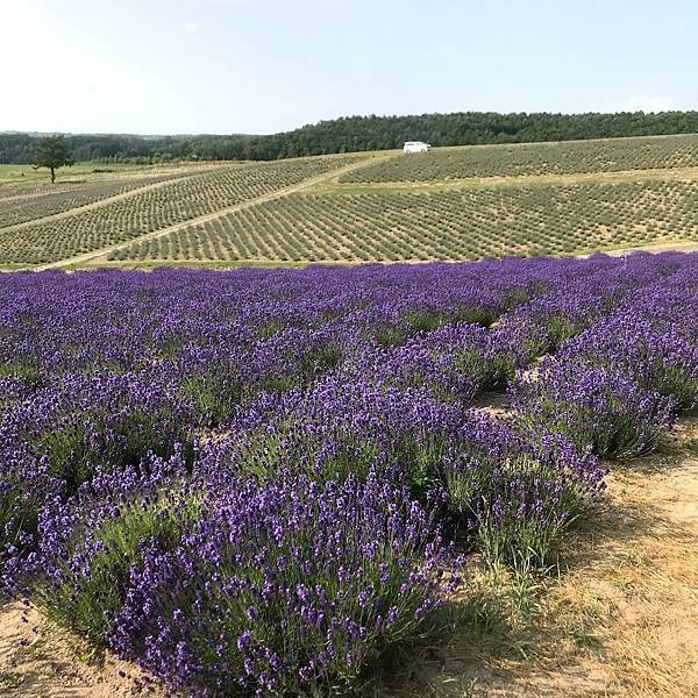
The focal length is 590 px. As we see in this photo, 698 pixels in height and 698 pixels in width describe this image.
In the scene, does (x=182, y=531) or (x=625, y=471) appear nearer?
(x=182, y=531)

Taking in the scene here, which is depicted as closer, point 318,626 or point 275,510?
point 318,626

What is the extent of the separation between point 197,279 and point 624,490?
11594 millimetres

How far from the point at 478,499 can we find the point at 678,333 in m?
3.56

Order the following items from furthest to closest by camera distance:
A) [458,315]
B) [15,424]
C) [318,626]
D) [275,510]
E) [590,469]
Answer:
[458,315]
[15,424]
[590,469]
[275,510]
[318,626]

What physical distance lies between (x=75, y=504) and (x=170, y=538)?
2.17ft

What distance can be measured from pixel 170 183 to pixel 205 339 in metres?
75.7

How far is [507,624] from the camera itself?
8.18ft

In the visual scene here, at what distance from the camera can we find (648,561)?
116 inches

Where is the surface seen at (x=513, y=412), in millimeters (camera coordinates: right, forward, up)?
(1336, 4750, -514)

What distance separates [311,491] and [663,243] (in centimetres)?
3130

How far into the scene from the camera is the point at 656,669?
2232mm

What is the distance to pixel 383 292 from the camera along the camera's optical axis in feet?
30.9

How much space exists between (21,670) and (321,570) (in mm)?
1309

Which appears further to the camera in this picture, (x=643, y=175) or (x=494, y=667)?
(x=643, y=175)

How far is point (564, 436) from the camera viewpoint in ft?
11.5

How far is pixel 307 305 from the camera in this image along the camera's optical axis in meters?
8.39

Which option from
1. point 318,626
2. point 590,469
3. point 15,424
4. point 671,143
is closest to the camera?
point 318,626

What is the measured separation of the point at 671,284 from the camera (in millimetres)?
8969

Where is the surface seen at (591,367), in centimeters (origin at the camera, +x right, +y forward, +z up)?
(195, 471, -14)

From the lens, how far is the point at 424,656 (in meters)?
2.32

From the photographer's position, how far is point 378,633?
216 centimetres

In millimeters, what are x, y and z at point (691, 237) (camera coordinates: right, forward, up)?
(17539, 29969, 5688)
